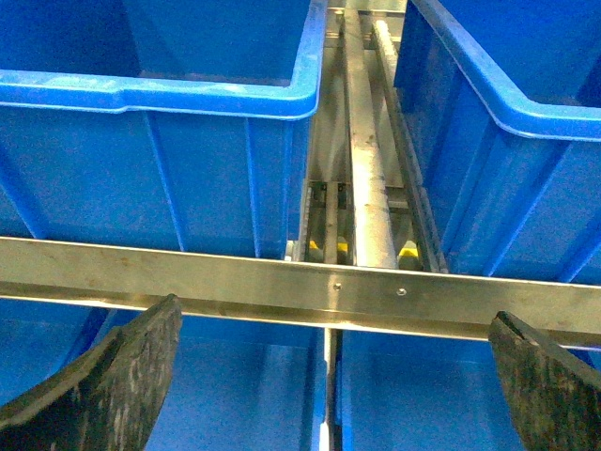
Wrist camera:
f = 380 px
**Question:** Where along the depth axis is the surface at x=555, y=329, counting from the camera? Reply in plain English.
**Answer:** Seen from the camera, the surface at x=555, y=329 lies at a depth of 12.5 inches.

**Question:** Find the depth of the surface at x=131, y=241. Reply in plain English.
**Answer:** From the lens, the surface at x=131, y=241 is about 13.0 inches away.

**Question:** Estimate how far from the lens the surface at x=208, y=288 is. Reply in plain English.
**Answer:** The camera is separated from the surface at x=208, y=288 by 12.8 inches.

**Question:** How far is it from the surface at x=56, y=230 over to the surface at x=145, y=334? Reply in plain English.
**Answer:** Straight-line distance, the surface at x=56, y=230 to the surface at x=145, y=334: 12.0 inches.

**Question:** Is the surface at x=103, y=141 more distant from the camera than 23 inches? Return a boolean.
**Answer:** false

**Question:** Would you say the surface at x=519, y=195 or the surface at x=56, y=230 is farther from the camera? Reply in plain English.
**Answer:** Of the surface at x=519, y=195 and the surface at x=56, y=230, the camera is farther from the surface at x=56, y=230.

